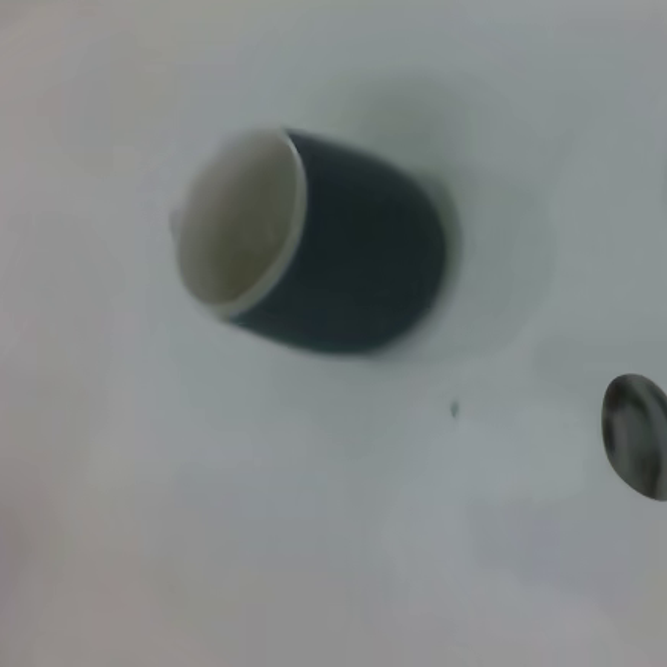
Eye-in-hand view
Compared to 15 cm, is the cup seen at (309, 245) wider? No.
Distance between the cup seen at (309, 245) and the spoon seen at (643, 436) please Estimated: 17.1 cm.
